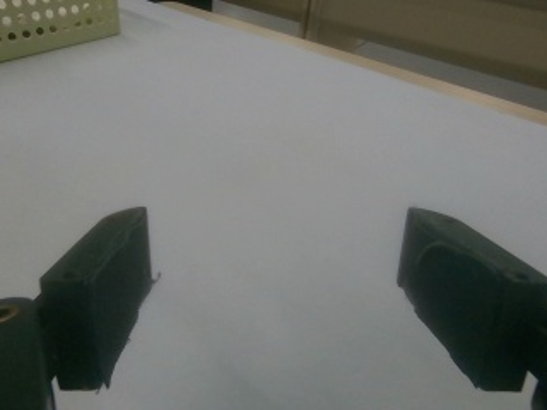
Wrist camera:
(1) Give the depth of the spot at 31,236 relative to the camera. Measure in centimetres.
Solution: About 19.4 cm from the camera.
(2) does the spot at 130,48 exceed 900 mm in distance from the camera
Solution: no
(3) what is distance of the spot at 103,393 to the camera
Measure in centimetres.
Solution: Roughly 13.9 cm from the viewpoint.
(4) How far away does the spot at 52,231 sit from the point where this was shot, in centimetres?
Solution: Roughly 19.9 cm from the viewpoint.
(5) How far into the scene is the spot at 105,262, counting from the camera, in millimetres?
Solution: The camera is 66 mm from the spot at 105,262.
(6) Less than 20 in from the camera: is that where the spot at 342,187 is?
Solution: yes
